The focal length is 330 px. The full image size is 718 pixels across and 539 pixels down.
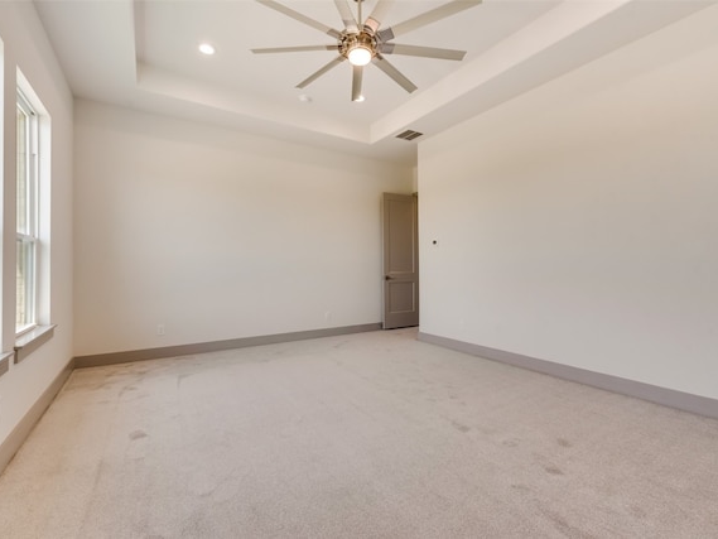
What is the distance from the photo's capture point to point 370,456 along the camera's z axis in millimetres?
1933

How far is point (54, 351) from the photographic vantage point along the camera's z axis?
2909 millimetres

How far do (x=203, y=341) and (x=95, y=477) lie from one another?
2.72 metres

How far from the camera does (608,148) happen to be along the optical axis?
10.0 feet

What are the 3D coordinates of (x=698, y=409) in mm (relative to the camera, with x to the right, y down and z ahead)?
(2565, 1060, 2525)

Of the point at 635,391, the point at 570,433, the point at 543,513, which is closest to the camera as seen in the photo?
the point at 543,513

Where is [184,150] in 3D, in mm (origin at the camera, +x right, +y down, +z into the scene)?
(-2244, -1526, 4260)

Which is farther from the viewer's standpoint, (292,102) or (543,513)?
(292,102)

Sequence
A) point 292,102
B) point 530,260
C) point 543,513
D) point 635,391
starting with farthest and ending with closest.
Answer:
point 292,102 → point 530,260 → point 635,391 → point 543,513

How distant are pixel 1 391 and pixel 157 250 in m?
2.48

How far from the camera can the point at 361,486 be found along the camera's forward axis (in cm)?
166

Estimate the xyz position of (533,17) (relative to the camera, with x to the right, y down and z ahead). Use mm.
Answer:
(1526, -2213, 2922)

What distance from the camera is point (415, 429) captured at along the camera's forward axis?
7.37ft

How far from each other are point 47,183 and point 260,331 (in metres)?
2.85

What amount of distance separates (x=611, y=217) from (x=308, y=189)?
152 inches

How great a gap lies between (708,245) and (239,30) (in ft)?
14.0

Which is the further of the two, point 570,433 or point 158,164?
point 158,164

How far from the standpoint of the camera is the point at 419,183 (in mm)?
5167

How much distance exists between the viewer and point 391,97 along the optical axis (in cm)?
429

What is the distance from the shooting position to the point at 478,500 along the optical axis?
1570 millimetres

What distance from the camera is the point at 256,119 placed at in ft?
14.1

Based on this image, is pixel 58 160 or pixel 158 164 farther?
pixel 158 164

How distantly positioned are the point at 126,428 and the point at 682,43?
197 inches
